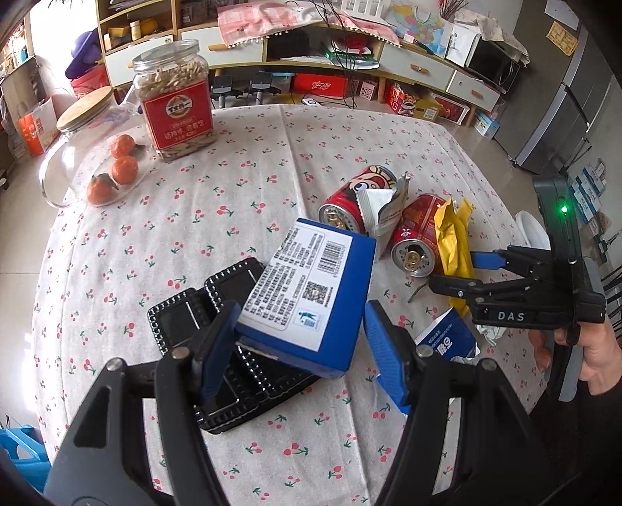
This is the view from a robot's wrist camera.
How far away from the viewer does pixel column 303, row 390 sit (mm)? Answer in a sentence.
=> It's 164 mm away.
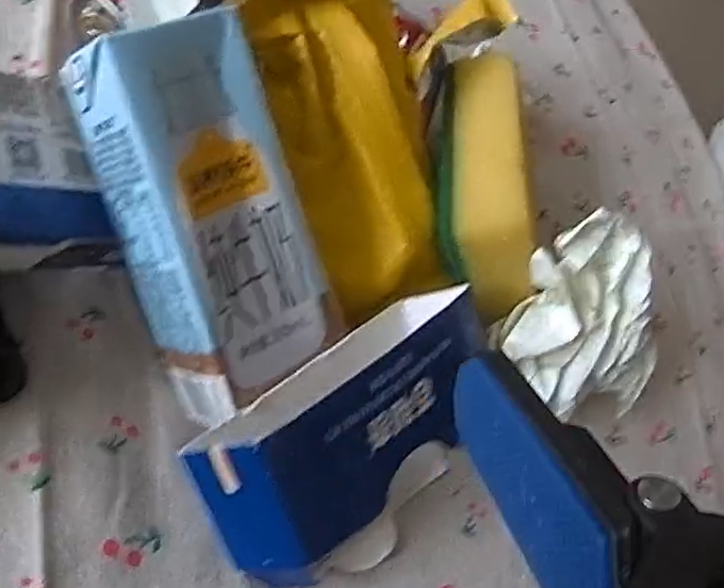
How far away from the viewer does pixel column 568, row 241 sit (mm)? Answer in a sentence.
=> It's 216 mm away.
